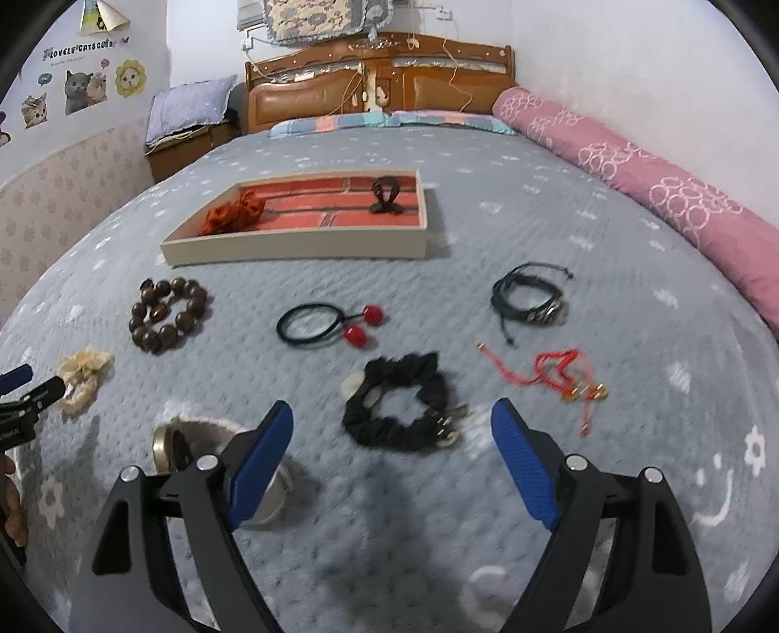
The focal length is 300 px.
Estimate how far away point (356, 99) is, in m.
1.474
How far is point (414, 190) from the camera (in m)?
0.464
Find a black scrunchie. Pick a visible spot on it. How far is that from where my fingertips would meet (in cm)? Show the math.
Where the fingertips would meet: at (393, 402), depth ≈ 12.9 cm
Black scrunchie: at (428, 429), depth ≈ 14.9 cm
Forward = object depth - fingertip depth = 14.9 - 12.9 = 2.0 cm
Right of the fingertips ≈ 1.9 cm
Down from the fingertips ≈ 2.1 cm
Distance = √(forward² + right² + down²) = √(2.0² + 1.9² + 2.1²) = 3.5 cm
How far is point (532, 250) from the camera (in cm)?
31.2
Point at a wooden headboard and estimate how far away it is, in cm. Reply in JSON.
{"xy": [353, 73], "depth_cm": 140.2}
